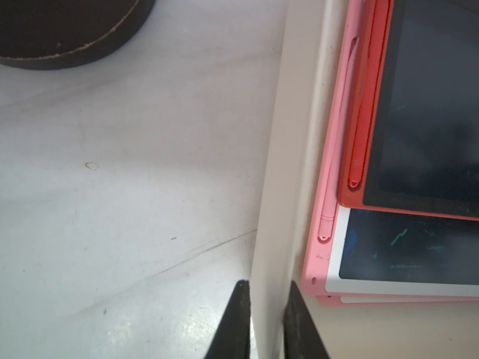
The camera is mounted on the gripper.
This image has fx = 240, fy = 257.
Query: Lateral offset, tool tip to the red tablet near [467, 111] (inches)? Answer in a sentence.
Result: The left/right displacement of the red tablet relative to the tool tip is 5.2 inches right.
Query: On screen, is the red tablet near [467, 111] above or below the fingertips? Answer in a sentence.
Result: In the camera image, the red tablet near [467, 111] is above the fingertips.
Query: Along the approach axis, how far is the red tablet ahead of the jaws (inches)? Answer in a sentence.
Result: The gripper's remaining advance to be level with the red tablet is 3.4 inches.
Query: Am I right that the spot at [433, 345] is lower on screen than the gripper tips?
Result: Yes.
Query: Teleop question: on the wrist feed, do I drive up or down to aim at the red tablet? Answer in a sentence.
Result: Seen from the hand camera, aiming at the red tablet calls for a shift up.
